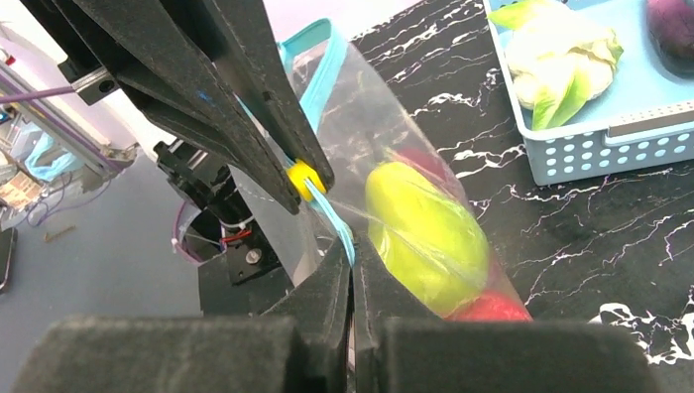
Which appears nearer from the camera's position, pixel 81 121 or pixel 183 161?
pixel 183 161

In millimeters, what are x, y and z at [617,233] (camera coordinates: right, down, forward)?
(230, 32, 358)

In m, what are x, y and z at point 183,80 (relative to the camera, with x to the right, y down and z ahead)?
(-0.047, -0.034, 0.125)

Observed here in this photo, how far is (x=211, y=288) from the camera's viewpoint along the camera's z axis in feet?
1.64

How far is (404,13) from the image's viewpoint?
0.70 m

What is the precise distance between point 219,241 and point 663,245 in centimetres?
46.2

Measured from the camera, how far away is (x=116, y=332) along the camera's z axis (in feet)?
0.11

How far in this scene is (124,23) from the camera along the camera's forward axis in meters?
0.11

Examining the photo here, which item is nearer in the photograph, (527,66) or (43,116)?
(527,66)

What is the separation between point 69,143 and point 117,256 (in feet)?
0.81

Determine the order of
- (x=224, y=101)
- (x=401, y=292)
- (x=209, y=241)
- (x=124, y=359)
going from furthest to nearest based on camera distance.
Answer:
(x=209, y=241), (x=224, y=101), (x=401, y=292), (x=124, y=359)

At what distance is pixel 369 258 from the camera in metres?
0.12

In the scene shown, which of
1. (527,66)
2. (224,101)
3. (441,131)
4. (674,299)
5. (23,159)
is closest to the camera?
(224,101)

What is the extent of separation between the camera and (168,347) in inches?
1.33

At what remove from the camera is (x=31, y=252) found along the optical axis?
701mm

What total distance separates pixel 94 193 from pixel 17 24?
0.40 m

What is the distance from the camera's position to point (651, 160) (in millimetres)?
368

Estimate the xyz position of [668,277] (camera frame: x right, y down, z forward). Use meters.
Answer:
(0.248, 0.062, 0.323)

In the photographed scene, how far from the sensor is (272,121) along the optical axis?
0.465 ft

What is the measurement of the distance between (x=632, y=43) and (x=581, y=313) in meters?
0.33

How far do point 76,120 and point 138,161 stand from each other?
4.75 inches

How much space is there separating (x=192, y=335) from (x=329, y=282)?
0.07 meters

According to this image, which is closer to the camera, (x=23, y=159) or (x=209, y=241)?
(x=209, y=241)
